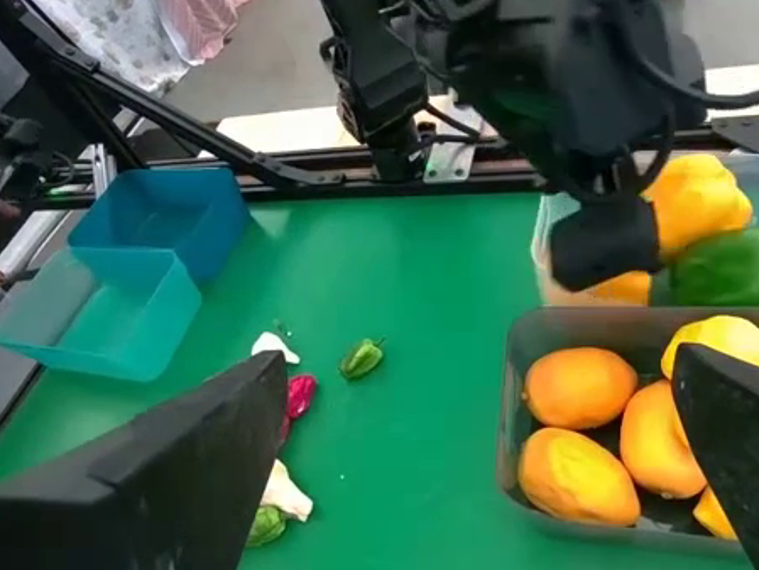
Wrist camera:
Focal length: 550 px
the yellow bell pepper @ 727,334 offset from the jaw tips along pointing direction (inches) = 8.3
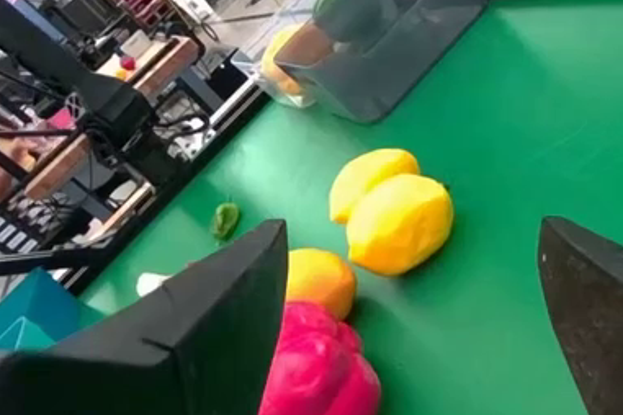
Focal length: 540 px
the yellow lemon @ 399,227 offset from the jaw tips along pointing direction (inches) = 7.1
